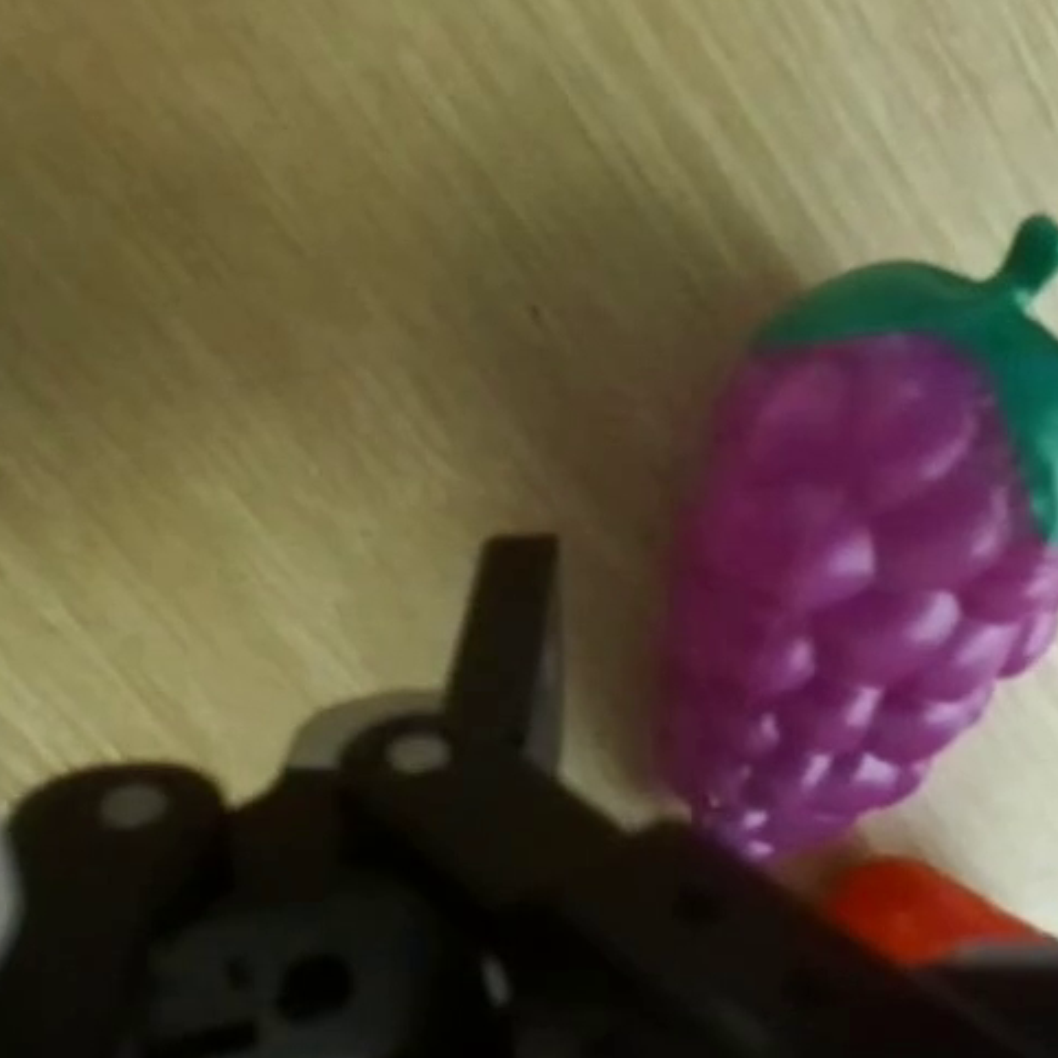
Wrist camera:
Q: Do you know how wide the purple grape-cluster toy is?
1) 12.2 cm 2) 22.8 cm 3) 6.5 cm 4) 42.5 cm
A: 3
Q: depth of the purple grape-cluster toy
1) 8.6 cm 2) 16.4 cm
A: 2
